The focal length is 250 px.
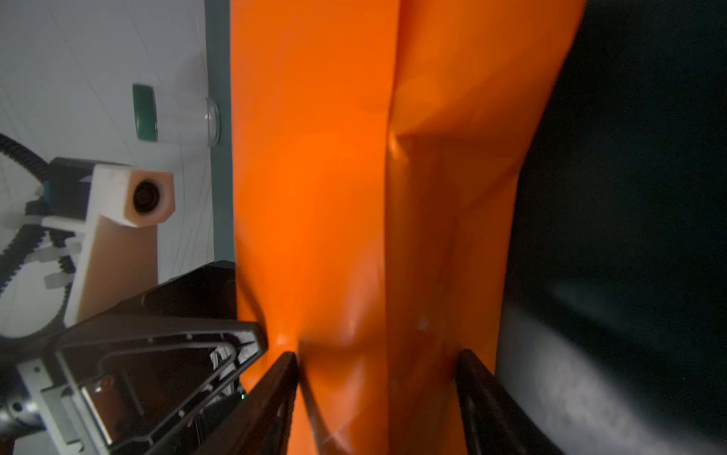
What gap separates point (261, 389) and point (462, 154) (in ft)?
0.27

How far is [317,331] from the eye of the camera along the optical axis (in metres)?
0.08

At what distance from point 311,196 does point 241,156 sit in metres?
0.06

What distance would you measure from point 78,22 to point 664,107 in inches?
28.37

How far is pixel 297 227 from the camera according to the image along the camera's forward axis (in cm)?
8.2

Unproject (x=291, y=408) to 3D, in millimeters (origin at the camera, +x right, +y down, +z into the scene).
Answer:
(-27, 57, 82)

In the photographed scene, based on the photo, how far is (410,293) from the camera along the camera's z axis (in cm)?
6.5

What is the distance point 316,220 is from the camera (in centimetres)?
7.4

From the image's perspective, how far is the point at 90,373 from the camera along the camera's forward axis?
10.5cm

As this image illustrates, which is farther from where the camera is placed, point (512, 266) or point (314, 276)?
point (512, 266)

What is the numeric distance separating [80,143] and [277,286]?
2.006ft

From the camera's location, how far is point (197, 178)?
1.856ft

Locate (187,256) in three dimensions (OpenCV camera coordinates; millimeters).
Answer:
(-429, 79, 582)

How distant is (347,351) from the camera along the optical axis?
0.239 ft

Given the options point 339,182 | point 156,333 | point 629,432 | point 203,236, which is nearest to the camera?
point 339,182

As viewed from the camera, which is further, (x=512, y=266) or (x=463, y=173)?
(x=512, y=266)

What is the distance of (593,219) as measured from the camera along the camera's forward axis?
0.308 feet

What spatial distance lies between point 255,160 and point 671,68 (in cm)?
14.0

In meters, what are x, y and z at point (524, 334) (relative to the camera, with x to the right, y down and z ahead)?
(0.067, 0.048, 0.114)

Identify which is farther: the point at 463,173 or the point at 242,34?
the point at 242,34

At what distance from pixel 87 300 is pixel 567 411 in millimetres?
212

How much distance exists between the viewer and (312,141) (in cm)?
7.1

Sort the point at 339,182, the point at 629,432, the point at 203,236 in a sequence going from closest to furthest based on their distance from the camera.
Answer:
the point at 339,182
the point at 629,432
the point at 203,236
